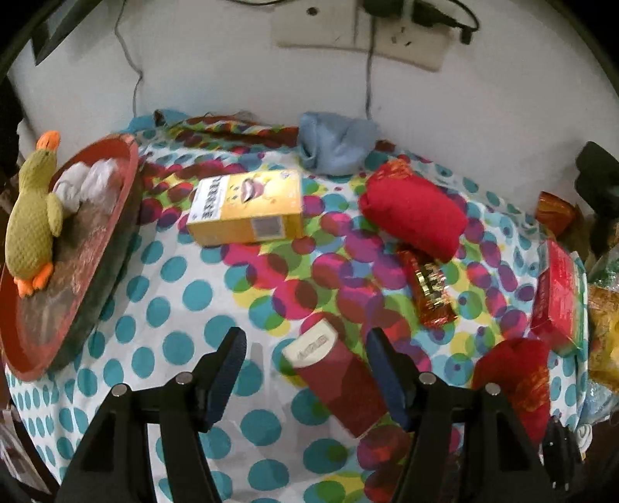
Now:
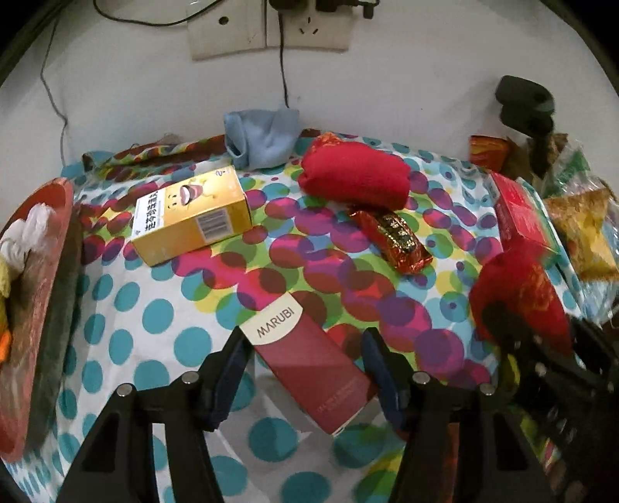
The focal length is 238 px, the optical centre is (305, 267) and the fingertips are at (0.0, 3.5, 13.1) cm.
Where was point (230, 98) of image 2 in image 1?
[311, 91]
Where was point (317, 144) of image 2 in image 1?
[384, 170]
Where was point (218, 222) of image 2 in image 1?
[272, 225]
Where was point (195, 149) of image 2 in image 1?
[267, 135]
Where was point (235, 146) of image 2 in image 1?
[305, 148]
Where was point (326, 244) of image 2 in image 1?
[366, 273]
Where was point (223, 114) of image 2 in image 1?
[300, 111]
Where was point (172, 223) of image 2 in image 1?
[228, 218]
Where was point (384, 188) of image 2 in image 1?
[434, 237]
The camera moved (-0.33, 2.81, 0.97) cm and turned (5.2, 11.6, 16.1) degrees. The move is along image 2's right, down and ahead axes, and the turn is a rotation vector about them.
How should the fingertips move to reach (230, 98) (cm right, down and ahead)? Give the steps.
Same point in image 1: (311, 91)
Lens distortion: too large to triangulate
Depth: about 21.4 cm
Right of the camera: about -8.6 cm
Down from the camera: about -19.5 cm
From the fingertips = (right, down, depth) - fingertips = (-8.6, -19.5, 21.4) - (0.0, 3.5, 13.1) = (-8.6, -23.0, 8.3) cm
Would closing now pinch that exact spot? no
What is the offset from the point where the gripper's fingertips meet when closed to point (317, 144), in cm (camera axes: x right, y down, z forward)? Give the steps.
Same point in image 1: (384, 170)
Lens distortion: noticeable, but triangulation still works here
Without the rotation = (384, 170) rotated by (-5.2, -11.6, -16.1) degrees = (307, 187)
Disparity in y = 187 - 144 = 43 px
Pixels from centre = 187 - 267 = -80 px
Depth = (focal length * move down - pixels from centre * move ahead) / disparity = (238 * 2.81 - (-80) * 0.97) / 43 = (668.78 - (-77.6)) / 43 = 746.38 / 43 = 17.4 cm
Right of the camera: about 1.0 cm
Down from the camera: about -10.0 cm
From the fingertips = (right, down, depth) - fingertips = (1.0, -10.0, 17.4) - (0.0, 3.5, 13.1) = (1.0, -13.5, 4.3) cm
Would closing now pinch that exact spot? no
